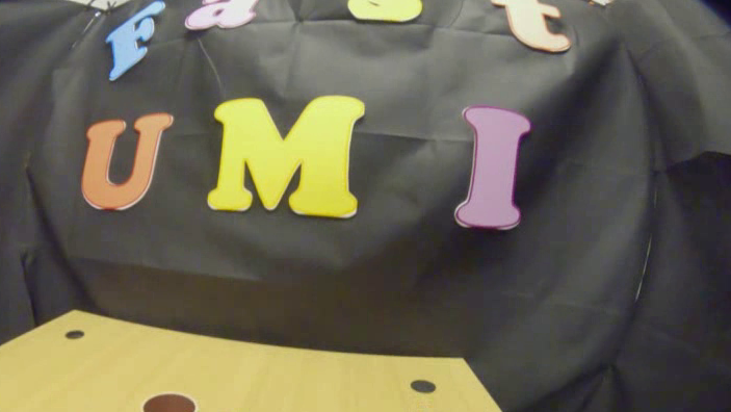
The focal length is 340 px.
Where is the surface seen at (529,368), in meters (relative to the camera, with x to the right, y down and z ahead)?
(0.428, 0.429, 0.668)

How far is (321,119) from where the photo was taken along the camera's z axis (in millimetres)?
740

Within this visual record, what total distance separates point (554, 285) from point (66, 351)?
1.13m

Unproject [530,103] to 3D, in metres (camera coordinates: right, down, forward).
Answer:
(0.401, -0.305, 0.714)

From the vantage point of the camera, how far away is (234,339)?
704mm

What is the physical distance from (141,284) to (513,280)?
901mm

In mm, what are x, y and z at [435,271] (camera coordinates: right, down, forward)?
(154, 156, 704)

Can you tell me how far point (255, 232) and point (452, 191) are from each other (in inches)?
17.59

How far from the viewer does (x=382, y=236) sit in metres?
0.71

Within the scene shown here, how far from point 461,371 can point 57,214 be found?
1232mm

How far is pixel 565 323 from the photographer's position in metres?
0.66

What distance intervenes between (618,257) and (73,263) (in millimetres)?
1480

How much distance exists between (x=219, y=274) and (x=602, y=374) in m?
1.05

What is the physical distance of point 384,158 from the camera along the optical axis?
2.387ft

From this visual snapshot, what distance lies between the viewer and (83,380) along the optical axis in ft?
1.17

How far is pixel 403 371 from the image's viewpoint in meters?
0.61

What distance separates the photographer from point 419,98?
74.0cm

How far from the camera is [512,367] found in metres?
0.68
